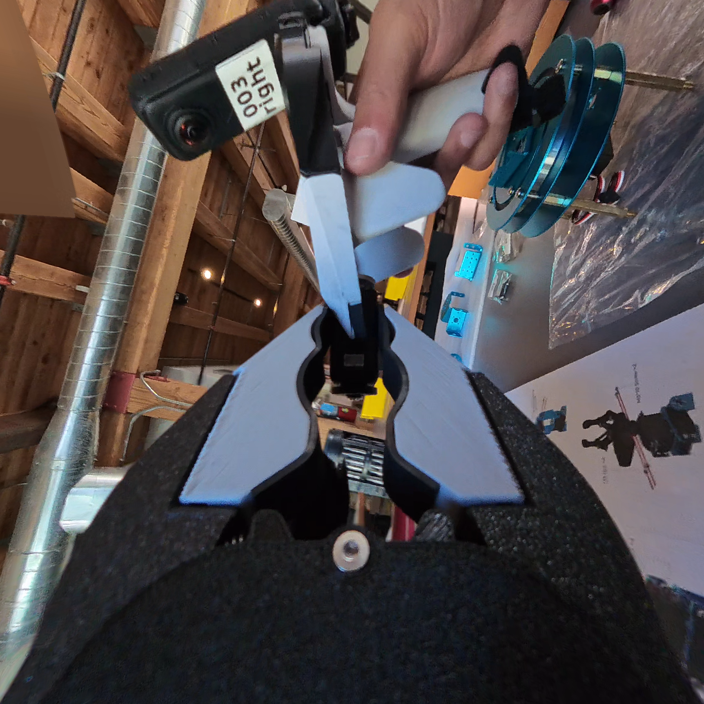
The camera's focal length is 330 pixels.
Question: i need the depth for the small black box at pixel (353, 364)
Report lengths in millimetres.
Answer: 132

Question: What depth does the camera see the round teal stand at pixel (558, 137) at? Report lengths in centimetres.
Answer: 18.3

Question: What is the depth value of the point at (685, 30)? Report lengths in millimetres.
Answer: 193

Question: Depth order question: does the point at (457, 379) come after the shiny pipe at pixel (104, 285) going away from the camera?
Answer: No

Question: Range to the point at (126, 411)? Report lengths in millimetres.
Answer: 2804

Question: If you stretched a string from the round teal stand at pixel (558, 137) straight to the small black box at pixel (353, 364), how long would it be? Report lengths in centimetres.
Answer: 18.2

